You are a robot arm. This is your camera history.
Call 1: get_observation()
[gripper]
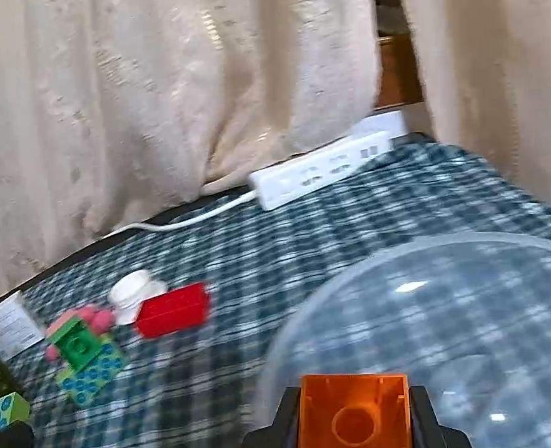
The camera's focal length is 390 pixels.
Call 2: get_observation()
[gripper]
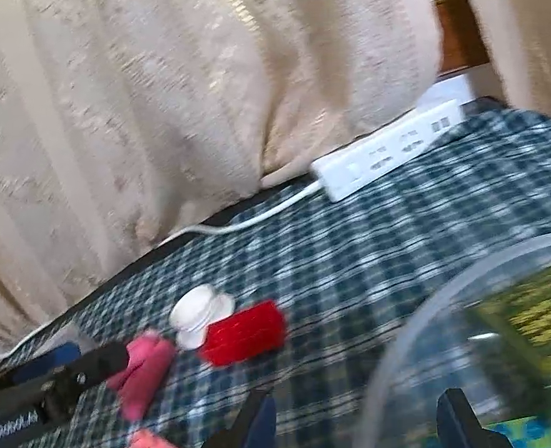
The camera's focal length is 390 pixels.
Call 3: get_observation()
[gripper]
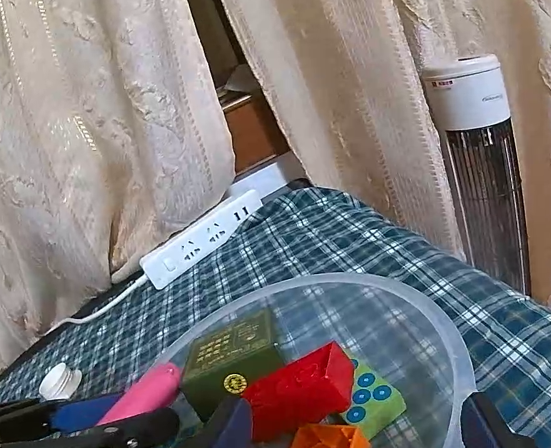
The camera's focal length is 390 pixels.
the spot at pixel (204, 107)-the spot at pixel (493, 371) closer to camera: spot at pixel (493, 371)
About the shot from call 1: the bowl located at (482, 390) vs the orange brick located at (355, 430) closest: orange brick
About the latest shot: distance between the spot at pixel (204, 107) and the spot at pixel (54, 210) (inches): 9.6
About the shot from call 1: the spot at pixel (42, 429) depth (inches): 10.0
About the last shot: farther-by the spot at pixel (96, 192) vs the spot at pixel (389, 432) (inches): 13.7
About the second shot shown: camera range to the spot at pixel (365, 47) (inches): 12.8
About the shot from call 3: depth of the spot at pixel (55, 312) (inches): 22.8
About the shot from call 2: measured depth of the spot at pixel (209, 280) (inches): 16.2
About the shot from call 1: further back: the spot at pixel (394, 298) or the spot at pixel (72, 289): spot at pixel (72, 289)
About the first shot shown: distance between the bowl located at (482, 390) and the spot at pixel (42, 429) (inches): 13.3
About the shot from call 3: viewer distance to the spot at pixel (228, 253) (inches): 18.7
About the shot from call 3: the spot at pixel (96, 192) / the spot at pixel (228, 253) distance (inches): 8.8
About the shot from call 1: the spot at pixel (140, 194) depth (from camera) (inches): 21.6
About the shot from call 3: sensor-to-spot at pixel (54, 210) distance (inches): 18.6
